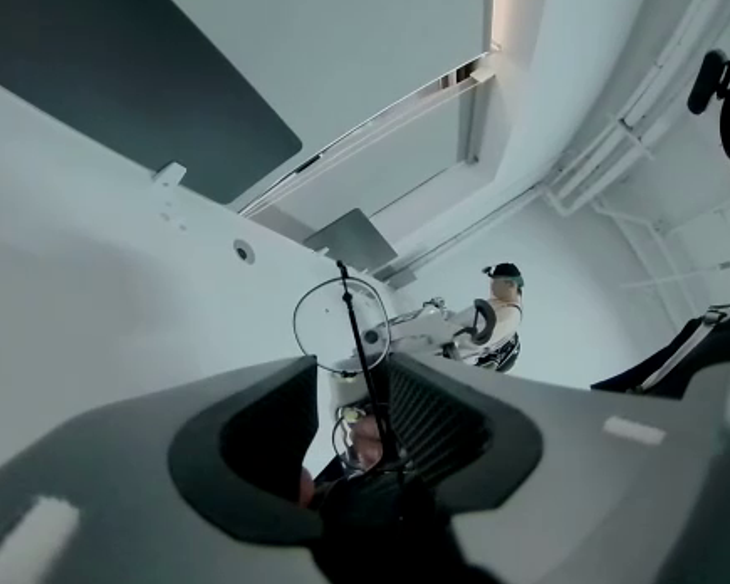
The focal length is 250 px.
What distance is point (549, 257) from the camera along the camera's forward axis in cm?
207.5

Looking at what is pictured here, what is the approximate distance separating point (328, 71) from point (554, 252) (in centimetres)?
248.6

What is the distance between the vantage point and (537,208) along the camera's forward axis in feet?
6.990

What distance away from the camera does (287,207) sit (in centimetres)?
96.2

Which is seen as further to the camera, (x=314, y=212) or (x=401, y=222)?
(x=401, y=222)

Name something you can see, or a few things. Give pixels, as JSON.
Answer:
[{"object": "glasses", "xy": [361, 366]}]

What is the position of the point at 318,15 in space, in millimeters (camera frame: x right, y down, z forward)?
(-99, -560, 324)

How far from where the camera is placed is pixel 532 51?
0.471 m

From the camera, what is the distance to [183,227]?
0.387 meters

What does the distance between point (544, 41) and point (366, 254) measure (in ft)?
3.598

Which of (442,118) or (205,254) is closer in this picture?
(205,254)

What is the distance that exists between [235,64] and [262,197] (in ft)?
1.602

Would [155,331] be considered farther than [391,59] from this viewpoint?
No

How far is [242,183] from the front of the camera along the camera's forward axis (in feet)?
1.544

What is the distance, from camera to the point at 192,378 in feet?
0.993

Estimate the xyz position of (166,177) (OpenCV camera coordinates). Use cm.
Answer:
(-36.1, -19.2, 35.3)

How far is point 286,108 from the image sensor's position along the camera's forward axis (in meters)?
0.517

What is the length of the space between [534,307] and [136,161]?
8.696 feet
